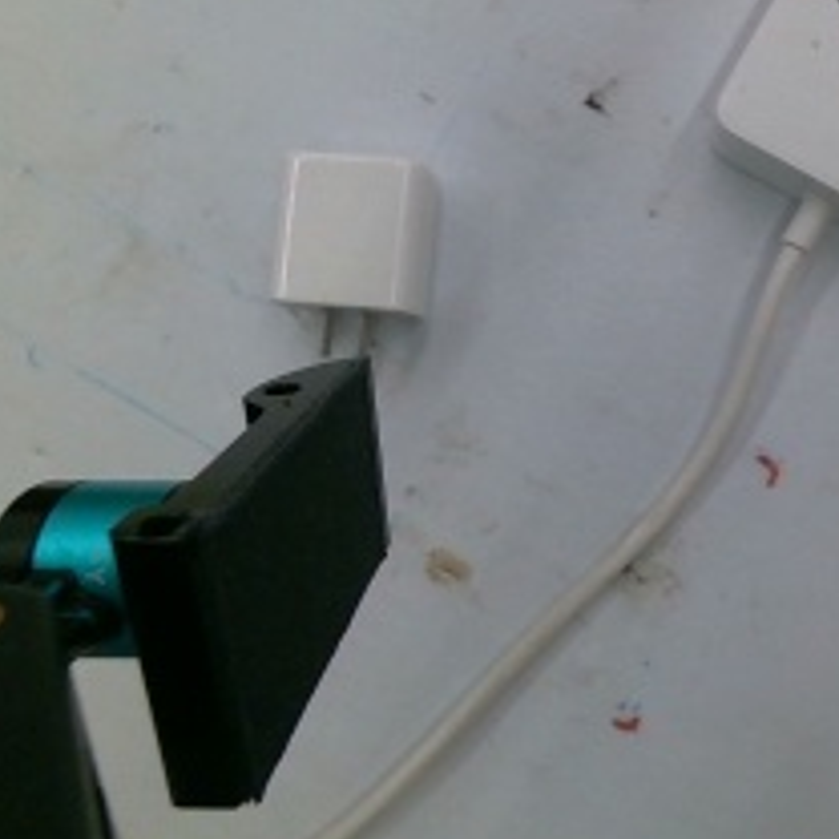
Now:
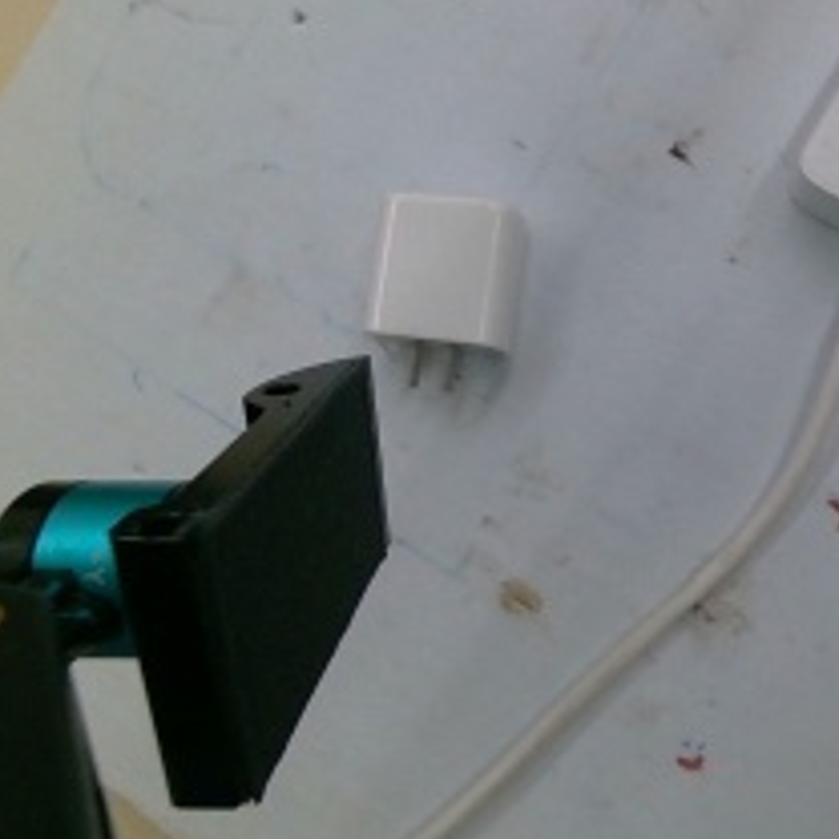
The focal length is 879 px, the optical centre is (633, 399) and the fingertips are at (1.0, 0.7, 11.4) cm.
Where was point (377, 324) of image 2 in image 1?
[284, 292]
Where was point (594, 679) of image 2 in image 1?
[527, 646]
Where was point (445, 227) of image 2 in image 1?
[352, 188]
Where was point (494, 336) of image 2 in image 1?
[407, 300]
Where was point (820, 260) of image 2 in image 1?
[742, 211]
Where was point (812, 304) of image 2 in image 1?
[735, 258]
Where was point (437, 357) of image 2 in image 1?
[349, 323]
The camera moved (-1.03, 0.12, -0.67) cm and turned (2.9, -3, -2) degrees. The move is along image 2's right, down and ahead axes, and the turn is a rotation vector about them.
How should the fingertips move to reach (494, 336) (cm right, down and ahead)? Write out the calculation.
Match in image 1: (407, 300)
Lens distortion: small
With the camera's turn undone = (407, 300) rotated by (-2.9, 3, 2) degrees = (459, 339)
Shift in x = 459 - 494 = -35 px
Pixels from centre = 459 - 633 = -174 px
Depth = (focal length * move right - pixels from centre * move ahead) / shift = (879 * (-1.03) - (-174) * (-0.67)) / (-35) = (-905.37 - 116.58) / (-35) = -1021.95 / (-35) = 29.2 cm
Right of the camera = (x - centre x) * depth / focal length = (494 - 633) * 29.2 / 879 = -4.6 cm
Down from the camera = (y - centre y) * depth / focal length = (336 - 399) * 29.2 / 879 = -2.1 cm
From the fingertips = (right, down, depth) - fingertips = (-4.6, -2.1, 29.2) - (1.0, 0.7, 11.4) = (-5.6, -2.8, 17.8) cm
Between the fingers? no
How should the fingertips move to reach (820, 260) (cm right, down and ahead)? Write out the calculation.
Match in image 1: (742, 211)
Lens distortion: small
With the camera's turn undone = (742, 211) rotated by (-2.9, 3, 2) degrees = (794, 260)
Shift in x = 794 - 820 = -26 px
Pixels from centre = 794 - 633 = 161 px
Depth = (focal length * move right - pixels from centre * move ahead) / shift = (879 * (-1.03) - 161 * (-0.67)) / (-26) = (-905.37 - (-107.87)) / (-26) = -797.5 / (-26) = 30.7 cm
Right of the camera = (x - centre x) * depth / focal length = (820 - 633) * 30.7 / 879 = 6.5 cm
Down from the camera = (y - centre y) * depth / focal length = (260 - 399) * 30.7 / 879 = -4.9 cm
From the fingertips = (right, down, depth) - fingertips = (6.5, -4.9, 30.7) - (1.0, 0.7, 11.4) = (5.5, -5.6, 19.3) cm
Between the fingers? no
